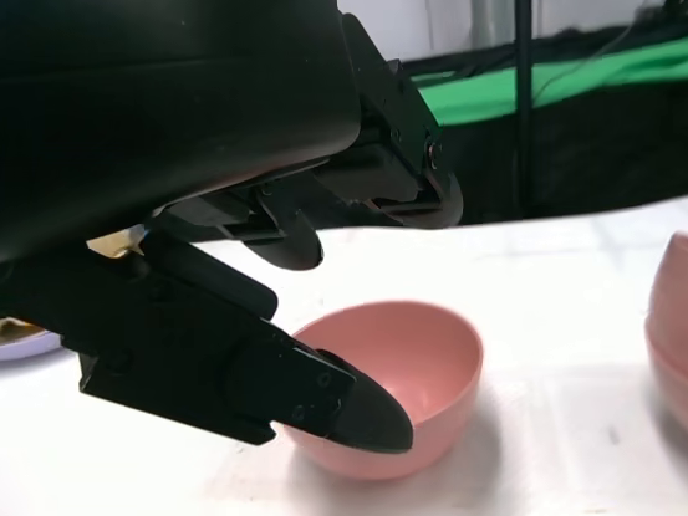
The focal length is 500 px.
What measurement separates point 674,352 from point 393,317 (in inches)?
5.88

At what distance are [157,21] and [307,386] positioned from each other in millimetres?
71

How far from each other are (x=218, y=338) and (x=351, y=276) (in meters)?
0.403

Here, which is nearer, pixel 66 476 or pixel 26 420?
pixel 66 476

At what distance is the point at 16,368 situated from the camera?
45.3cm

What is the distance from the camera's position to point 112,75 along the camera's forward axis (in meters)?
0.062

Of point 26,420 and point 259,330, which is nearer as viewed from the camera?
point 259,330

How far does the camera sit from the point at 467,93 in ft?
2.658

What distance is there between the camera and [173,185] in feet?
0.230

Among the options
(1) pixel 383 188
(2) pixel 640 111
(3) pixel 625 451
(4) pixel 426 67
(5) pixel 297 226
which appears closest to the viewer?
(1) pixel 383 188

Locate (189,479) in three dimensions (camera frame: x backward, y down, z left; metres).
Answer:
(-0.286, 0.128, 0.089)

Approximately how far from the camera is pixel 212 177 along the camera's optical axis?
74mm

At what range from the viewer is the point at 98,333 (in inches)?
3.18

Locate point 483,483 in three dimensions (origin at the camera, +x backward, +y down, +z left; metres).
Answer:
(-0.244, 0.115, -0.071)

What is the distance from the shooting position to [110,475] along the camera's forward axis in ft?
0.989

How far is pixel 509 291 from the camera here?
1.348 ft

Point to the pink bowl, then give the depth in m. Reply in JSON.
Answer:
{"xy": [418, 362], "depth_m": 0.300}

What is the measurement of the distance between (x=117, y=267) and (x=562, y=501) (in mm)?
230
